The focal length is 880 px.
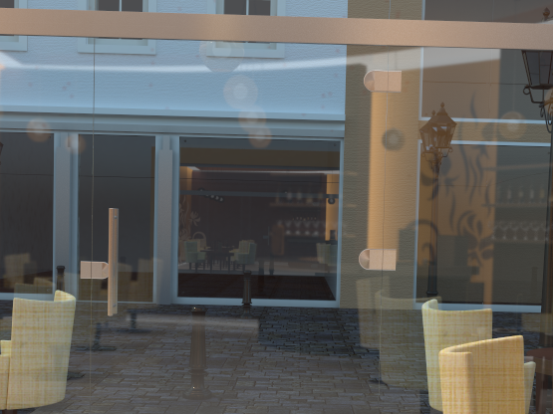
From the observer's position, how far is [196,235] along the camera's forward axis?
16.4 ft

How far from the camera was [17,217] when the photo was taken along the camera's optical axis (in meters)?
5.04

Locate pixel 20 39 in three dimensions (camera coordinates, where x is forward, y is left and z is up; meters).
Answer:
(5.06, 1.42, 0.92)

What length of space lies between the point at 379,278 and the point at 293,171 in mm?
772

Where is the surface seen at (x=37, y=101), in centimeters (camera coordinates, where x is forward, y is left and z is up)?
(505, 133, 59)

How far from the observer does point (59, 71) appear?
16.6ft

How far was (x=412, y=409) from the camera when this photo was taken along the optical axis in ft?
16.2

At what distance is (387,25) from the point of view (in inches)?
197

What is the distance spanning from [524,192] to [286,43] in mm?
1580

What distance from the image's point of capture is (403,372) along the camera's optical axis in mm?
4950

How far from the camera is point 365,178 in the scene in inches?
196

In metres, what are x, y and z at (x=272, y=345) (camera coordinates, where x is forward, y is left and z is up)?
(4.98, 0.02, -0.79)

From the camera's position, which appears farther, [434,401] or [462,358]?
[434,401]

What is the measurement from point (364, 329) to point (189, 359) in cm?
100

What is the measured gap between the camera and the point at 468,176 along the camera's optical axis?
16.3ft

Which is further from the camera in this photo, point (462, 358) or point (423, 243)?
point (423, 243)

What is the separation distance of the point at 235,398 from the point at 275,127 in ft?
5.08

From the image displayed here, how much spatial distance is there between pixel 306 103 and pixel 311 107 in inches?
1.5

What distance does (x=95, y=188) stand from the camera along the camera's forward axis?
5.03m

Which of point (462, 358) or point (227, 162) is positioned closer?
point (462, 358)

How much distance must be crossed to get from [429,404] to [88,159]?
2376 mm
